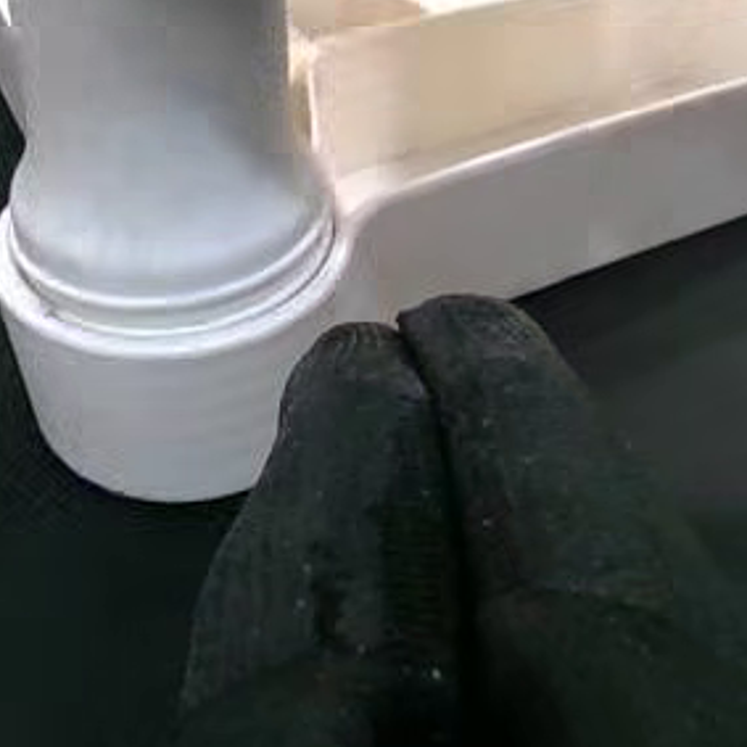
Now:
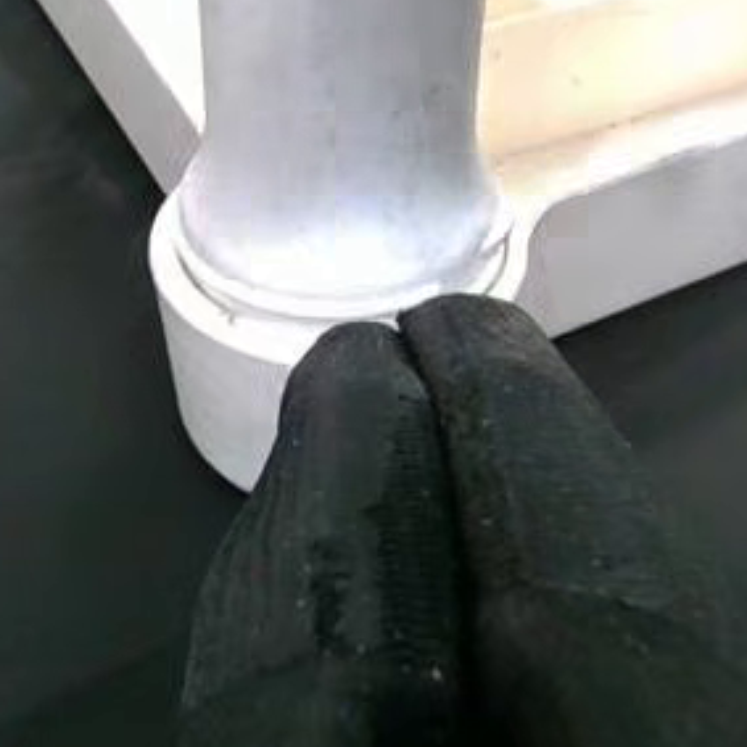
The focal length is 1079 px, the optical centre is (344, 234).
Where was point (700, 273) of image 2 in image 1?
[585, 271]
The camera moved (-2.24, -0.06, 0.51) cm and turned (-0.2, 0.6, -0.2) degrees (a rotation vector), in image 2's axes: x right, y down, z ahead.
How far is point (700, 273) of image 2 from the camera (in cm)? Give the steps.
Same point in image 1: (585, 271)
Lens distortion: small
Without the rotation = (585, 271) rotated by (0.2, -0.6, 0.2) degrees = (573, 268)
Disparity in x = 573 - 700 = -127 px
Pixels from centre = 573 - 344 = 229 px
Depth = (focal length * move right - pixels from centre * move ahead) / disparity = (1079 * (-2.24) - 229 * 0.51) / (-127) = (-2416.96 - 116.79) / (-127) = -2533.75 / (-127) = 20.0 cm
